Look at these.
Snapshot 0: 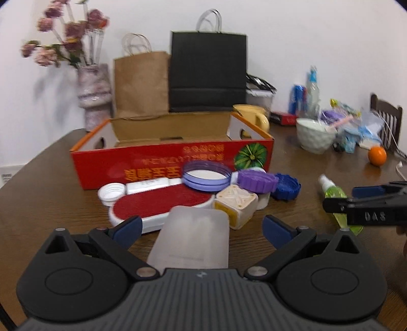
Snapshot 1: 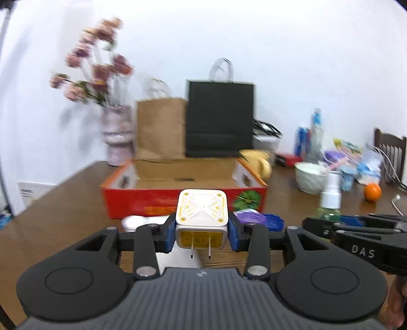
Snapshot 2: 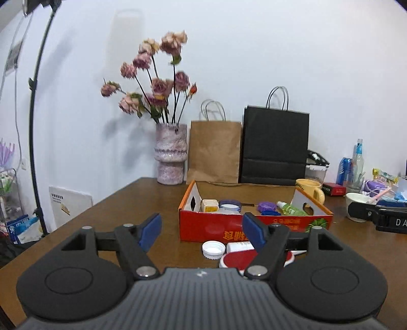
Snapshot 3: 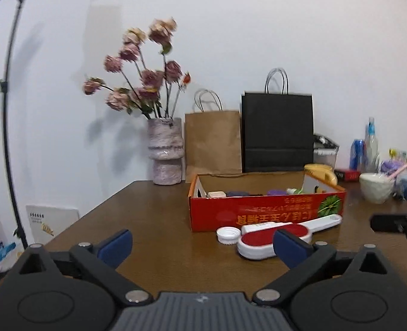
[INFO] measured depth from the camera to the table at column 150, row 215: 502 mm
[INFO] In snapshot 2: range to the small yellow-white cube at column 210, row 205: 473 mm
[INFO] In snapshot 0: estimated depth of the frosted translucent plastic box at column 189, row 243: 149 mm
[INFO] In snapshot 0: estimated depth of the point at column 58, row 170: 334 mm
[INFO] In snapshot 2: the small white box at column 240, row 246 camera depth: 305 mm
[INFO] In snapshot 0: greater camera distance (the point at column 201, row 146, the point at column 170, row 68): the point at column 170, row 68
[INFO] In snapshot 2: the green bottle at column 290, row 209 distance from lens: 470 mm
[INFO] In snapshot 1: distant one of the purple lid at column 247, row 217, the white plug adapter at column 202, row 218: the purple lid
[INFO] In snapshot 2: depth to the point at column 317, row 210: 398 mm
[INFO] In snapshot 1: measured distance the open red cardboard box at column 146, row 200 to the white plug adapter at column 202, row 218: 245 mm
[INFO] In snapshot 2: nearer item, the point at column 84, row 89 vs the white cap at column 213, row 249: the white cap at column 213, row 249
